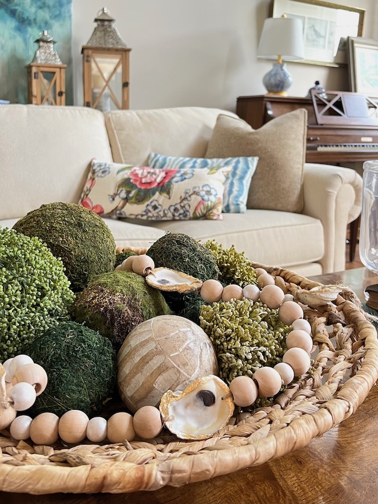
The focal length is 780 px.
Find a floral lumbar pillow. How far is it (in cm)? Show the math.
Position in the image: (154, 192)
Opposite edges: (84, 189), (222, 194)
Size in the image = sqrt((222 - 84)^2 + (194 - 189)^2) = 138 px
True size ≈ 50.4 cm
Depth = focal length * true size / size in the image = 780 * 50.4 / 138 = 284.9 cm
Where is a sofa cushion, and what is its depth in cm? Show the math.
Position in the image: (259, 236)
Opposite edges: (127, 220), (322, 243)
Size in the image = sqrt((322 - 127)^2 + (243 - 220)^2) = 196 px
True size ≈ 72.3 cm
Depth = focal length * true size / size in the image = 780 * 72.3 / 196 = 287.7 cm
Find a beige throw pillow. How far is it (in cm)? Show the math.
Position in the image: (271, 156)
Opposite edges: (221, 114), (302, 207)
Size in the image = sqrt((302 - 221)^2 + (207 - 114)^2) = 123 px
True size ≈ 48.7 cm
Depth = focal length * true size / size in the image = 780 * 48.7 / 123 = 308.8 cm
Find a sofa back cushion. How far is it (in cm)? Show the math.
Position in the image: (160, 132)
Opposite edges: (109, 138), (236, 116)
Size in the image = sqrt((236 - 109)^2 + (138 - 116)^2) = 129 px
True size ≈ 52.6 cm
Depth = focal length * true size / size in the image = 780 * 52.6 / 129 = 318.0 cm
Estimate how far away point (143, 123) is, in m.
3.185
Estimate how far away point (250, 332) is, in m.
1.563
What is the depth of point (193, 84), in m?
4.216
